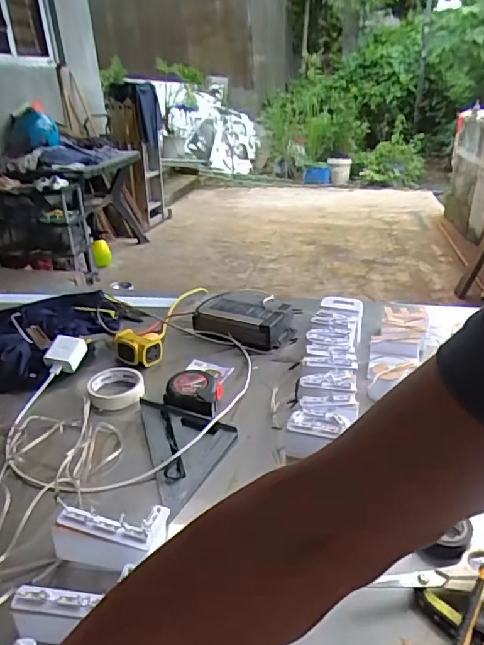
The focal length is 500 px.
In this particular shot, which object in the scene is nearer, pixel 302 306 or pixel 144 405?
pixel 144 405

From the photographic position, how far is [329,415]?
70.3 cm

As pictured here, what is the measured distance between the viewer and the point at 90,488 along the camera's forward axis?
0.65 meters

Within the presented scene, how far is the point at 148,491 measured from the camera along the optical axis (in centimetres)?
64.8

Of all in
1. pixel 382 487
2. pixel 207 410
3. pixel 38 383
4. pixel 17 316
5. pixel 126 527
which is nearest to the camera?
pixel 382 487

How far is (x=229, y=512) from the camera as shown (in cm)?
26.5

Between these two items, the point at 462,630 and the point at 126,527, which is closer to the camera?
the point at 462,630

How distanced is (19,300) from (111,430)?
23.28 inches

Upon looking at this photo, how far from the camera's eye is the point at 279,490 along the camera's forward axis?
0.859 feet

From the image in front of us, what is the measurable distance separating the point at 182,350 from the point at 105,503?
0.37m

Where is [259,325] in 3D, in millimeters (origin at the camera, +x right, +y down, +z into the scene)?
(35, 5, 971)

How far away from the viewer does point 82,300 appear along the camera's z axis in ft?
3.65

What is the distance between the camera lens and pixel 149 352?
0.91 meters

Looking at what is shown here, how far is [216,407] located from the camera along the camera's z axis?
79.9 cm

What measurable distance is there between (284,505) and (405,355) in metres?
0.69

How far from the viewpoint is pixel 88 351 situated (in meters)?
0.94

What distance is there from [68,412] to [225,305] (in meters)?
0.39

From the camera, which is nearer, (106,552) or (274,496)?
(274,496)

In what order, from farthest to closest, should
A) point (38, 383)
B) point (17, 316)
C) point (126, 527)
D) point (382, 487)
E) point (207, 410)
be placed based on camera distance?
point (17, 316) > point (38, 383) > point (207, 410) > point (126, 527) > point (382, 487)

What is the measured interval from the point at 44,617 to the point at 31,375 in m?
0.49

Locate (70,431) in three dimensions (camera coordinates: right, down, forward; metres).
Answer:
(-0.255, 0.162, 0.744)

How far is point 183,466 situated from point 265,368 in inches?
11.48

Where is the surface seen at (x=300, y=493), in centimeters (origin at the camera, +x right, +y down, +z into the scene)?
(3.0, 8.8, 25.8)
